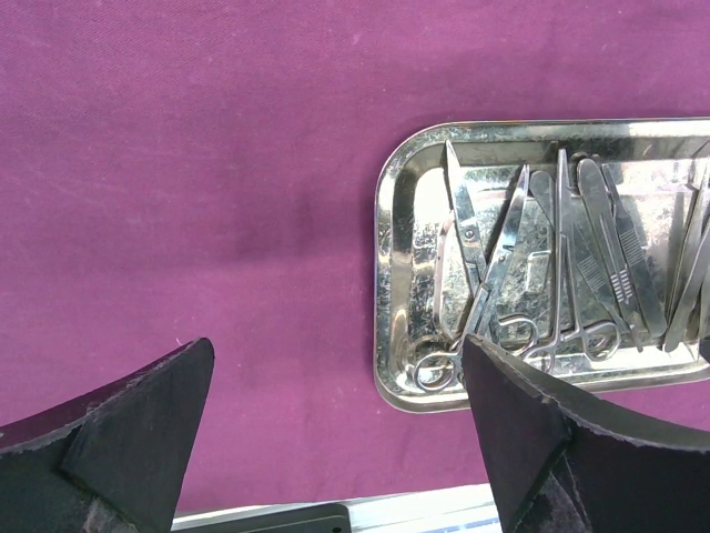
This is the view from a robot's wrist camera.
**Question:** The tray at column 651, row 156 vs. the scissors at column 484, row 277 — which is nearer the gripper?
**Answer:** the scissors

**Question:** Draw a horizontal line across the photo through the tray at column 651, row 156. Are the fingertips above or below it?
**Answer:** below

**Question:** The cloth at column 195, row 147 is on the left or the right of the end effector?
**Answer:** left

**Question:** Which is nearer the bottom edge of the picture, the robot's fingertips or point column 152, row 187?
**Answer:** the robot's fingertips

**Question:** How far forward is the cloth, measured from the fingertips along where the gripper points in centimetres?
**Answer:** 8.4 centimetres

